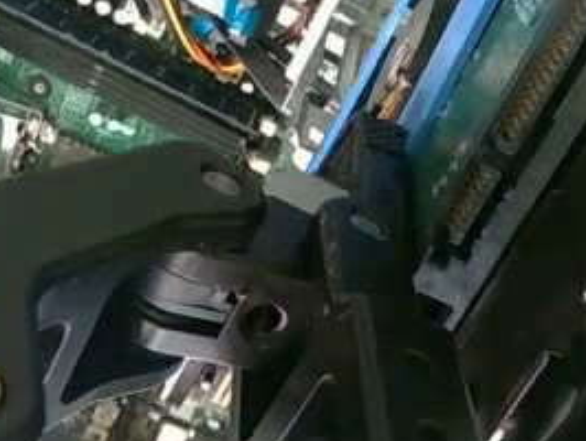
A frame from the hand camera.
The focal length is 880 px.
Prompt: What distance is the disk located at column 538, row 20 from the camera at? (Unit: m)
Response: 0.115

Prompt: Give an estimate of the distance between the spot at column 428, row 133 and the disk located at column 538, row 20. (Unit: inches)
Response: 1.4

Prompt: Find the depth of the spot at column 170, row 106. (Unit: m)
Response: 0.432

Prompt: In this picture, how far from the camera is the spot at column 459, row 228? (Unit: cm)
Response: 12.2

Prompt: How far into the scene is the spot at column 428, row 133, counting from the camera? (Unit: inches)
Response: 5.8

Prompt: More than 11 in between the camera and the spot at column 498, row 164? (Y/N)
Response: N

